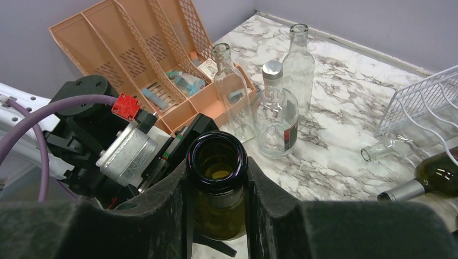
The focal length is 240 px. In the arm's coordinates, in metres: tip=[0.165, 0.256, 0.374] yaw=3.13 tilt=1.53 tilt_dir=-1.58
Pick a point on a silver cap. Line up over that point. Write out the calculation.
Silver cap: at (272, 67)
Where the gripper would land: (222, 160)
Error right in the image ≈ 0.051 m
Error up in the image ≈ 0.234 m
Image right, in the arm's axes = (cos(yaw), sin(yaw)) = (cos(3.13), sin(3.13)) = (-1.000, 0.012)
Image up, in the arm's axes = (-sin(yaw), cos(yaw)) = (-0.012, -1.000)
Move = error right × image right + error up × image up = 0.051 × (-1.000, 0.012) + 0.234 × (-0.012, -1.000) = (-0.054, -0.233) m
New position = tip + move = (0.165, 0.256) + (-0.054, -0.233) = (0.111, 0.023) m
Distance to move = √((-0.054)² + (-0.233)²) = 0.239 m
Already lined up (within 0.02 m)? 0.239 ≥ 0.02, so no
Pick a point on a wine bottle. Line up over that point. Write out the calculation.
Wine bottle: at (435, 180)
Where the gripper would land: (222, 160)
Error right in the image ≈ 0.297 m
Error up in the image ≈ 0.095 m (measured in the arm's xy plane; from this camera angle, the point appears below the landing spot)
Image right, in the arm's axes = (cos(yaw), sin(yaw)) = (cos(3.13), sin(3.13)) = (-1.000, 0.012)
Image up, in the arm's axes = (-sin(yaw), cos(yaw)) = (-0.012, -1.000)
Move = error right × image right + error up × image up = 0.297 × (-1.000, 0.012) + 0.095 × (-0.012, -1.000) = (-0.298, -0.091) m
New position = tip + move = (0.165, 0.256) + (-0.298, -0.091) = (-0.133, 0.165) m
Distance to move = √((-0.298)² + (-0.091)²) = 0.312 m
Already lined up (within 0.02 m)? 0.312 ≥ 0.02, so no
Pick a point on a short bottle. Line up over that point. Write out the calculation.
Short bottle: at (229, 80)
Where the gripper would land: (222, 160)
Error right in the image ≈ -0.025 m (measured in the arm's xy plane; from this camera angle, the point appears right of the landing spot)
Error up in the image ≈ 0.255 m
Image right, in the arm's axes = (cos(yaw), sin(yaw)) = (cos(3.13), sin(3.13)) = (-1.000, 0.012)
Image up, in the arm's axes = (-sin(yaw), cos(yaw)) = (-0.012, -1.000)
Move = error right × image right + error up × image up = -0.025 × (-1.000, 0.012) + 0.255 × (-0.012, -1.000) = (0.022, -0.255) m
New position = tip + move = (0.165, 0.256) + (0.022, -0.255) = (0.187, 0.001) m
Distance to move = √(0.022² + (-0.255)²) = 0.256 m
Already lined up (within 0.02 m)? 0.256 ≥ 0.02, so no
